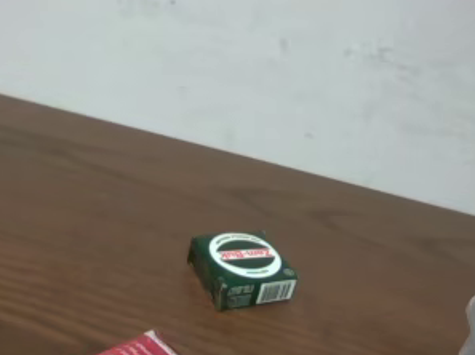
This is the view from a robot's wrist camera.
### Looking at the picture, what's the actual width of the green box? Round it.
7 centimeters

